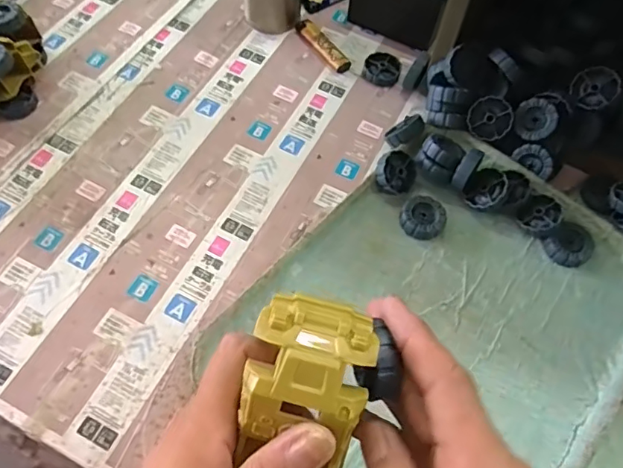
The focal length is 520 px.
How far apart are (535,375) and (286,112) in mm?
329

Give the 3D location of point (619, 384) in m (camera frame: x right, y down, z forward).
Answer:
(0.232, 0.113, 0.394)

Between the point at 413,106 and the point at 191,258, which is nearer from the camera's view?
the point at 191,258

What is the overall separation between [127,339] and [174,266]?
70 millimetres

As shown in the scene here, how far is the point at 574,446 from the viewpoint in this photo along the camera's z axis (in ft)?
1.224

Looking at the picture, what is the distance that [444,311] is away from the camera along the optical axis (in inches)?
16.72

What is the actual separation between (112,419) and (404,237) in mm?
270

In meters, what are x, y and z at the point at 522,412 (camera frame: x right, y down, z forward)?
(0.157, 0.133, 0.390)

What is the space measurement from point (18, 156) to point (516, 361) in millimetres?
470

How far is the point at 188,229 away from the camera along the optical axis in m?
0.455

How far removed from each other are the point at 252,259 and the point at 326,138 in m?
0.150

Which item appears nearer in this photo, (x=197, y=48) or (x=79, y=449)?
(x=79, y=449)

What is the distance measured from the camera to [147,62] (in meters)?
0.550

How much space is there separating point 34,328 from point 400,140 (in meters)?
0.345

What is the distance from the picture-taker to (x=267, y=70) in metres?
0.557

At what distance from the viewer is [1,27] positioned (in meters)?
0.497

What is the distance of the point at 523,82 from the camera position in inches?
19.40

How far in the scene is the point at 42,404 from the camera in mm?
380

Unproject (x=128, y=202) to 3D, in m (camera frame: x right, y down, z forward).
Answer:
(-0.163, -0.028, 0.467)

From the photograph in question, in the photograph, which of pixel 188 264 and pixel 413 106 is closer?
pixel 188 264

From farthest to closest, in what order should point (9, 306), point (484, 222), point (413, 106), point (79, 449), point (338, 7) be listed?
point (338, 7)
point (413, 106)
point (484, 222)
point (9, 306)
point (79, 449)

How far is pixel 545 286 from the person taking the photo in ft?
1.441

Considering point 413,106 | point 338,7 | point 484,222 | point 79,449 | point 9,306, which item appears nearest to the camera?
point 79,449
